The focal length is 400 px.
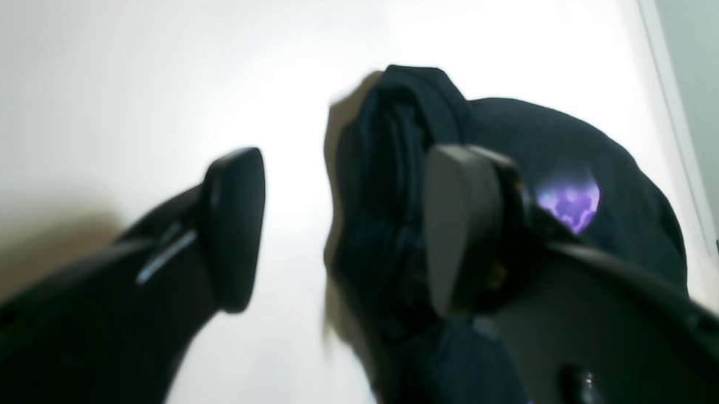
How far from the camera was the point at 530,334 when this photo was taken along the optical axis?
0.080 meters

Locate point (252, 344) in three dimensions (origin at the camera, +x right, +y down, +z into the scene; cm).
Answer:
(-4.1, 5.4, 15.0)

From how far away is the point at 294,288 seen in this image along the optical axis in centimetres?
16.4

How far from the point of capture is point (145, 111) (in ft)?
0.445

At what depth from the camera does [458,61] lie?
250 millimetres

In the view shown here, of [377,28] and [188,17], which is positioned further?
[377,28]

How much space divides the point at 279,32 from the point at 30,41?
8.9 centimetres

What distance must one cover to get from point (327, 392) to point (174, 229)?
0.392ft

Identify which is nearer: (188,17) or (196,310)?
(196,310)

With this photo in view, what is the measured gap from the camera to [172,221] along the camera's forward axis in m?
0.079

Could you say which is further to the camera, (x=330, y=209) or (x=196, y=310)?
(x=330, y=209)

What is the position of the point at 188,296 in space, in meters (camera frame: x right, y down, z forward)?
(-0.035, 0.019, 0.081)

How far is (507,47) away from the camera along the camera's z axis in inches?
11.40

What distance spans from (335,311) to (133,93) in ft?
0.369

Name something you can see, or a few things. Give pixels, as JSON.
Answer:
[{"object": "rumpled shirt", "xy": [402, 149]}]

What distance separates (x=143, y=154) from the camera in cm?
13.4

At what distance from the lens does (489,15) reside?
28.0cm
